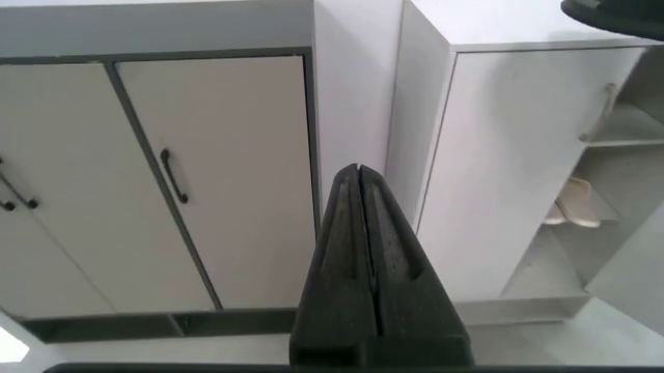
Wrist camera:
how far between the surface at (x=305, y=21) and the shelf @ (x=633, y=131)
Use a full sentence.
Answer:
From the surface at (x=305, y=21) to the shelf @ (x=633, y=131) it is 26.4 inches.
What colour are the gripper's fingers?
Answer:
Black
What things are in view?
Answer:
There are cabinets with handles, open shelves holding a pair of pale shoes, a pale floor, a dark object at the top right, and the black gripper.
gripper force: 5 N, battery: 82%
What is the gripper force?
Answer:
5 N
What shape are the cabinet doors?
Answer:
The cabinet doors are flat and rectangular.
